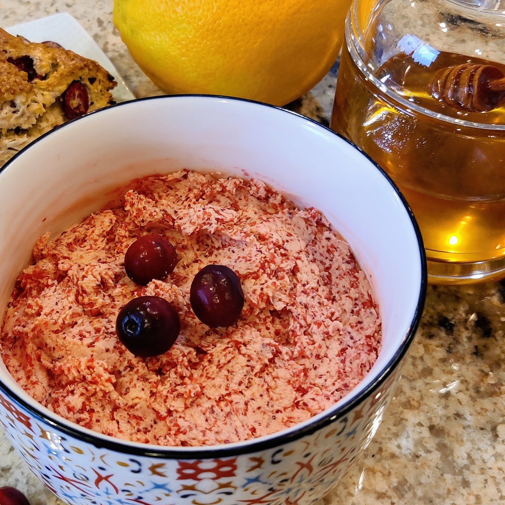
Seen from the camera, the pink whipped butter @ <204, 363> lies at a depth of 8.7in.
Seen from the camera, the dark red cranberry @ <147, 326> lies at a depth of 8.5in.
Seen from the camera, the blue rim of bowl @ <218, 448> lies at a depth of 7.0in.
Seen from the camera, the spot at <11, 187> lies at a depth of 8.9in.
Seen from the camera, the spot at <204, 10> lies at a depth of 11.0in.
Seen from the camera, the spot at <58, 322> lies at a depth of 8.9in.
